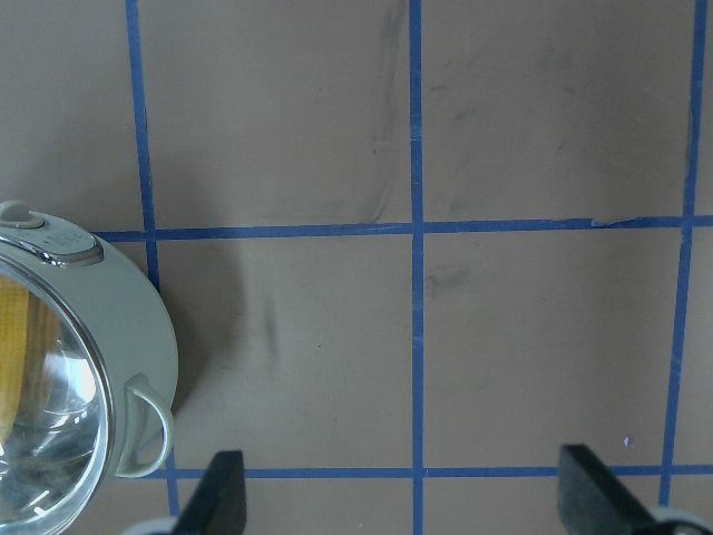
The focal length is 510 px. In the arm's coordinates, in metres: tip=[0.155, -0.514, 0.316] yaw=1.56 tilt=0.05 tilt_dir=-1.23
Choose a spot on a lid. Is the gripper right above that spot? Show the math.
Lid: at (52, 392)
Where the gripper would land: (389, 293)
Error right in the image ≈ -0.294 m
Error up in the image ≈ -0.076 m
Image right, in the arm's axes = (cos(yaw), sin(yaw)) = (cos(1.56), sin(1.56)) = (0.011, 1.000)
Image up, in the arm's axes = (-sin(yaw), cos(yaw)) = (-1.000, 0.011)
Move = error right * image right + error up * image up = -0.294 * (0.011, 1.000) + (-0.076) * (-1.000, 0.011) = (0.073, -0.295) m
New position = tip + move = (0.155, -0.514) + (0.073, -0.295) = (0.228, -0.809) m
Distance to move = sqrt(0.073^2 + (-0.295)^2) = 0.304 m
Lined up (within 0.02 m)? 0.304 >= 0.02, so no
